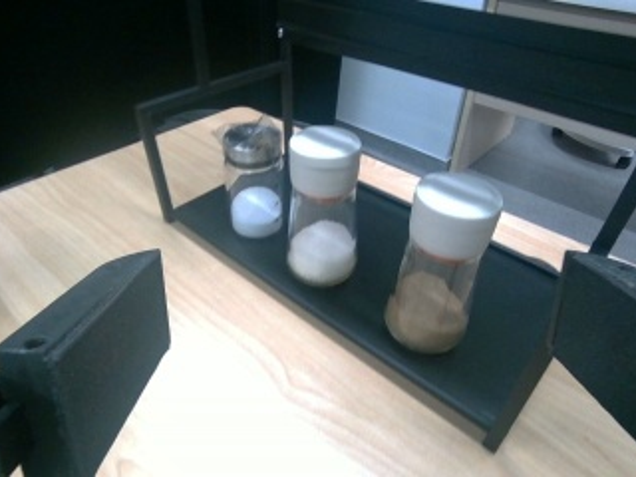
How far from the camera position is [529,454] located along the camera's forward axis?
313 mm

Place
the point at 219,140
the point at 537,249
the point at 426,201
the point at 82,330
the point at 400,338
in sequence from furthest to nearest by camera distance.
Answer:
1. the point at 219,140
2. the point at 537,249
3. the point at 400,338
4. the point at 426,201
5. the point at 82,330

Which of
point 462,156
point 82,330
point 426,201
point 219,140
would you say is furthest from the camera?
point 462,156

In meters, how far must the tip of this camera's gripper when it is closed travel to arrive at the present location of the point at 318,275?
0.30

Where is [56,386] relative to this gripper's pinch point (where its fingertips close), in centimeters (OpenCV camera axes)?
(-4.5, 1.4, -5.3)

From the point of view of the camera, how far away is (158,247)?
18.28 inches

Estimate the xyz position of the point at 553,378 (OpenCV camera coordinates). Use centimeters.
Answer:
(20.2, 12.0, 36.7)

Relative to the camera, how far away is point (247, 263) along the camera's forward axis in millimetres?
443

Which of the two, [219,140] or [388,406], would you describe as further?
[219,140]

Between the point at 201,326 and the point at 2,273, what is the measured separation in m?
0.22

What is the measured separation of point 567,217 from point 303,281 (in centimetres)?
161.2

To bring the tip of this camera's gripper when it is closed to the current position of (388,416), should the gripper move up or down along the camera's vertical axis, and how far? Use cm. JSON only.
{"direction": "down", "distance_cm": 13.1}

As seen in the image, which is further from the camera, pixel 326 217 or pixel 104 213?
pixel 104 213

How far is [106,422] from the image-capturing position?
2.80 inches

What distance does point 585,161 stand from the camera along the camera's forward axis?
2.09m

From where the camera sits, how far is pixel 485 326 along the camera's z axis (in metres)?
0.39

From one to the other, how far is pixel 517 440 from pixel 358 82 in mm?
1868

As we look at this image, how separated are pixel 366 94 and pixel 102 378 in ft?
6.72

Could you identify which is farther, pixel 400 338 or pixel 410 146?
pixel 410 146

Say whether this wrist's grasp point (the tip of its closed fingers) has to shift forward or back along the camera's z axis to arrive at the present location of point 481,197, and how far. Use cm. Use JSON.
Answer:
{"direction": "forward", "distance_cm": 18.6}

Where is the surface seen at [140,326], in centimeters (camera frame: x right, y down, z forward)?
(-3.4, 1.7, 8.2)

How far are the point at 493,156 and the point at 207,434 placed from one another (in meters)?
2.06

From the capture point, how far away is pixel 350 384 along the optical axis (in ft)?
1.16

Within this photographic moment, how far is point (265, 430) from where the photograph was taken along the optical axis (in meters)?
0.32

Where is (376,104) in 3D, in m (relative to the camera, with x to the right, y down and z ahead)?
(0.269, -0.615, 1.982)

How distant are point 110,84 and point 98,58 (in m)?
0.06

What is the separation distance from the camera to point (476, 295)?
0.42 m
